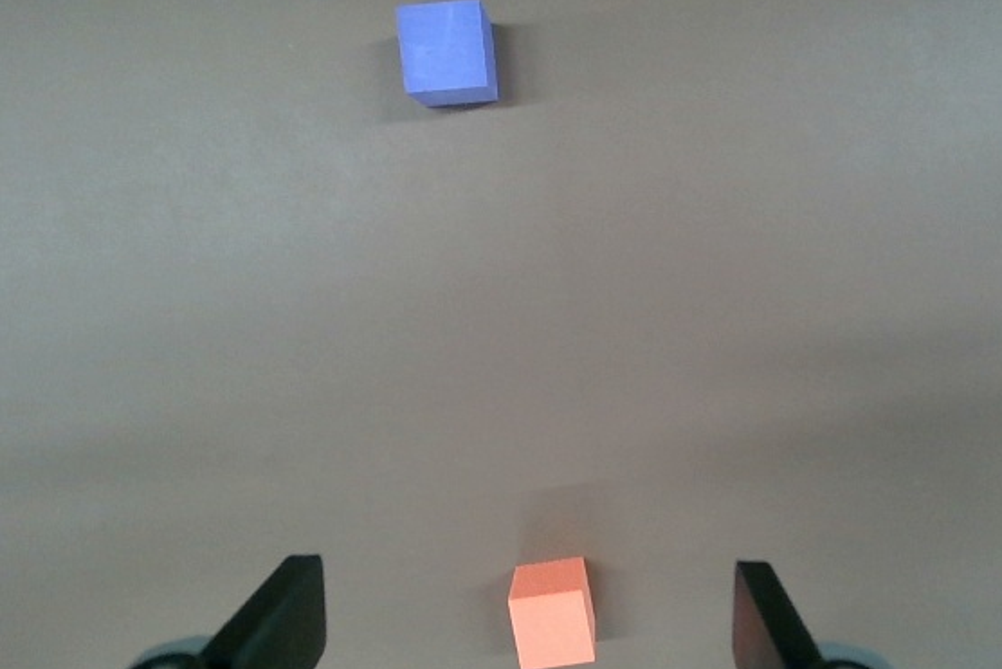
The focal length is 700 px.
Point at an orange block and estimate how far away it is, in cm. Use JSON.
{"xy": [550, 601], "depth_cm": 55.5}
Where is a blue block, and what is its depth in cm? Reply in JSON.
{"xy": [446, 36], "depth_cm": 49.0}
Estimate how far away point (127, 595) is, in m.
0.614
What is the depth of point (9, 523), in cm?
60.4
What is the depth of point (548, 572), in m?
0.594
